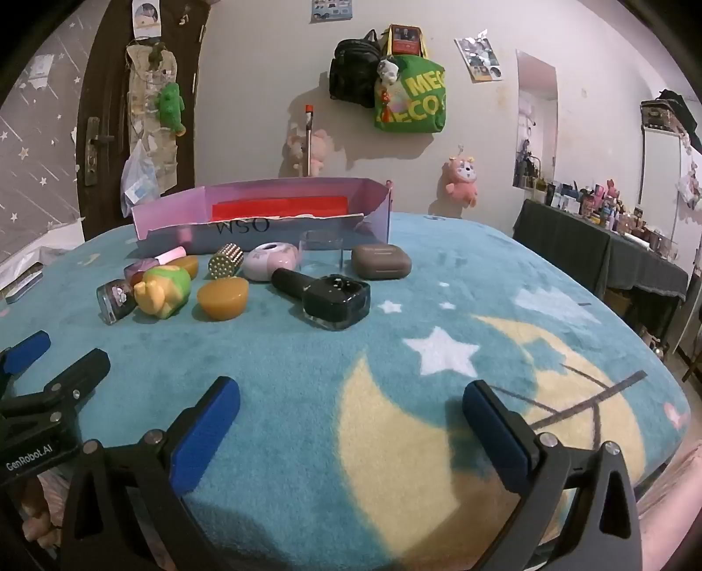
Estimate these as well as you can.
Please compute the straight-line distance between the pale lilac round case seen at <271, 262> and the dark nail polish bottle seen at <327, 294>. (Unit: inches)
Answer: 2.9 in
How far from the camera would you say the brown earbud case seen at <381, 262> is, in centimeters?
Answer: 21.8 cm
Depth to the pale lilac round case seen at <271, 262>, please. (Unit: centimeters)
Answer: 20.4 cm
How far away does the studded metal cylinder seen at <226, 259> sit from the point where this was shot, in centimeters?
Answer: 21.0 cm
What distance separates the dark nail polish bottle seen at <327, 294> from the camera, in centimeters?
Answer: 15.9 cm
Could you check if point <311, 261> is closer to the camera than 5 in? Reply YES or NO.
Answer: NO
